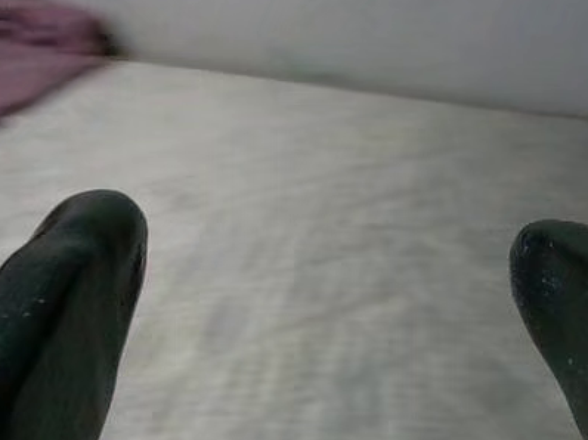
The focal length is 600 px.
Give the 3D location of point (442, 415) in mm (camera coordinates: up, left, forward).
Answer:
(-185, -140, 574)

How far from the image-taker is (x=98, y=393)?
0.274 ft

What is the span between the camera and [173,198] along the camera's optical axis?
87.5 centimetres

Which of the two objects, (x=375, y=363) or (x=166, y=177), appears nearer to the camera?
(x=375, y=363)

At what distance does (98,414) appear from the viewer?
0.085m

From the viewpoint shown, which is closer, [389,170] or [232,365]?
[232,365]

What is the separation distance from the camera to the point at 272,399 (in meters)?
0.577

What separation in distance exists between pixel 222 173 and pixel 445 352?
461mm

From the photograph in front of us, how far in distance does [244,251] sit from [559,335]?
695 millimetres

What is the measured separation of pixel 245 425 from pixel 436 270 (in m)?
0.336

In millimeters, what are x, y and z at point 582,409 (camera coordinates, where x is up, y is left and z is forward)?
(-26, -40, 84)

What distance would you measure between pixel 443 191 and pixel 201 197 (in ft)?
1.230

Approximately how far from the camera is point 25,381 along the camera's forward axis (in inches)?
2.39

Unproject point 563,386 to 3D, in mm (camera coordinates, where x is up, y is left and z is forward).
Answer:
(-25, -41, 91)

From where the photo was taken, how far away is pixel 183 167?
955mm

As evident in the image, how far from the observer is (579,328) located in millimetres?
84

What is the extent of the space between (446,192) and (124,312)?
34.71 inches

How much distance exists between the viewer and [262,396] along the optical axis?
579mm

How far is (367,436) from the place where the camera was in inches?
21.59

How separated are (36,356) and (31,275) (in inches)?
0.52

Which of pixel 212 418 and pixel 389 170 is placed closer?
pixel 212 418
